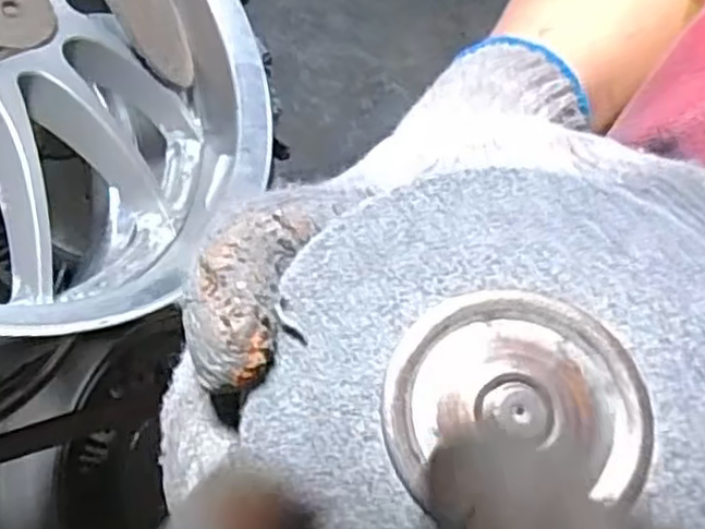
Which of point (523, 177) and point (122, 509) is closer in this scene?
point (523, 177)

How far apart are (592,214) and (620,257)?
0.010m

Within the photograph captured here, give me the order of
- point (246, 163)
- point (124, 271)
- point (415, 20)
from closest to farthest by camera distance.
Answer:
point (124, 271) < point (246, 163) < point (415, 20)

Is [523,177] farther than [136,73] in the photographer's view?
No

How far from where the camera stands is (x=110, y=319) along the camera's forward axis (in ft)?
1.259

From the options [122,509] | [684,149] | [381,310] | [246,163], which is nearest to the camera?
[381,310]

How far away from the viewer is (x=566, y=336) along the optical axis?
0.173 m

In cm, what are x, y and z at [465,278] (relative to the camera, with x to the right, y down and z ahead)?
(2.2, 0.3, 17.5)

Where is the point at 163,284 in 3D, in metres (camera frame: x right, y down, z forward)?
(-0.104, 0.011, 0.427)

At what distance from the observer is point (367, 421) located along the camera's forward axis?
16.6 centimetres

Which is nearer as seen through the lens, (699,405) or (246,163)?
(699,405)

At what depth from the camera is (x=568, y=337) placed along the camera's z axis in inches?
6.81

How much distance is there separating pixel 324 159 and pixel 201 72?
2.388ft

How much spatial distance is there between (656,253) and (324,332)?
0.226 feet

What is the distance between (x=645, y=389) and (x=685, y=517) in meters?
0.024

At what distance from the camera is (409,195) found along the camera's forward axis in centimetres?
17.8

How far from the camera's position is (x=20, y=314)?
0.350 metres

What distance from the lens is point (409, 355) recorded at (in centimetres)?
16.9

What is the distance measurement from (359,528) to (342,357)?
0.110 feet

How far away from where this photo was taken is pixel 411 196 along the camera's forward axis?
0.178 meters

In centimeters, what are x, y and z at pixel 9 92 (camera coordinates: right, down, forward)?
(-19.3, -9.8, 41.8)

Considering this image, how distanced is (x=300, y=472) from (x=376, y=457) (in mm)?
16

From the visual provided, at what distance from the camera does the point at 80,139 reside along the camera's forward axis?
1.553 ft
